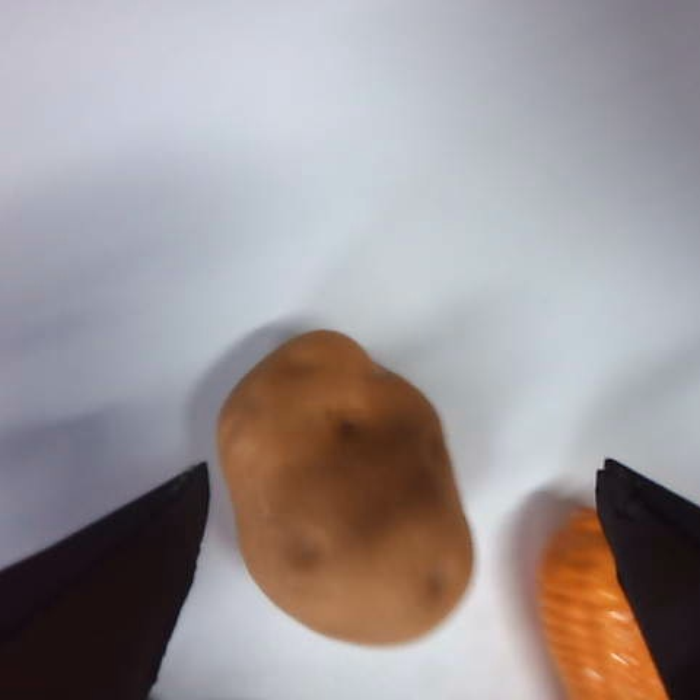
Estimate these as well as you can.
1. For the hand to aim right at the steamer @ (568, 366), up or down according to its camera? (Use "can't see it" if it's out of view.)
can't see it
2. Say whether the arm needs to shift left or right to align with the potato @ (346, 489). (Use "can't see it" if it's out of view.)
Left
